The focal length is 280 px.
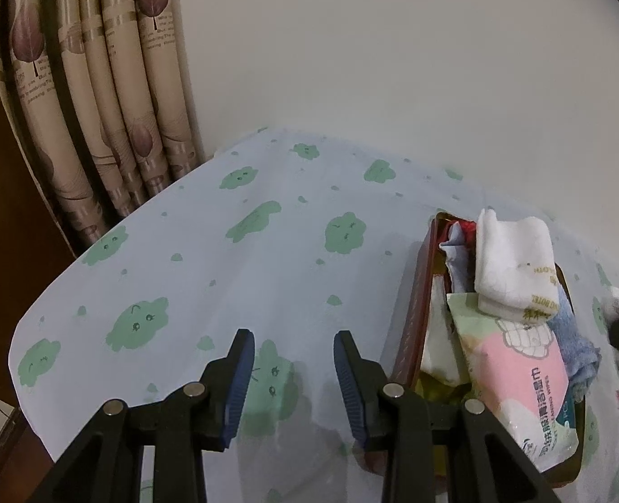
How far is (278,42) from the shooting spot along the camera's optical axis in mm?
401

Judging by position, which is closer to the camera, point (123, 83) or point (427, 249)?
point (427, 249)

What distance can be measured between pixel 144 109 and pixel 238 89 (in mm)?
222

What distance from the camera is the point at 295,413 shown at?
15.9 centimetres

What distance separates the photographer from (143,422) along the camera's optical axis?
0.06 m

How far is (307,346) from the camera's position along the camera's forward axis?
199 millimetres

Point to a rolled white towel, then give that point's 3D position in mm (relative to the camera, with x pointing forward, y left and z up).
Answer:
(510,267), at (145, -131, -9)

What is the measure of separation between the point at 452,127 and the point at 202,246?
41.2 cm

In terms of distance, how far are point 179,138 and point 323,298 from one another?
0.59m

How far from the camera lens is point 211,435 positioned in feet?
0.19

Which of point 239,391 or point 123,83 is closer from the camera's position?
point 239,391

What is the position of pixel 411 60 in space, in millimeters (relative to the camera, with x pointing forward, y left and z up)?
(335, -163, 300)

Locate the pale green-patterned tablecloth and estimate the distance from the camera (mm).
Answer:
(226, 267), 248 mm

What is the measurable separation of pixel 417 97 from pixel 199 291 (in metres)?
0.42

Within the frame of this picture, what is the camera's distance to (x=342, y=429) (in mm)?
153

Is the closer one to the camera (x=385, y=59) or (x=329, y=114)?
(x=385, y=59)

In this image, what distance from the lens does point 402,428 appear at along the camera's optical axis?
0.192 feet

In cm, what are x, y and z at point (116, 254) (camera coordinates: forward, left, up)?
(24.5, 20.8, -0.1)

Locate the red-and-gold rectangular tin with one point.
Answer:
(411, 326)

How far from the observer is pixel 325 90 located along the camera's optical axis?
0.44 m
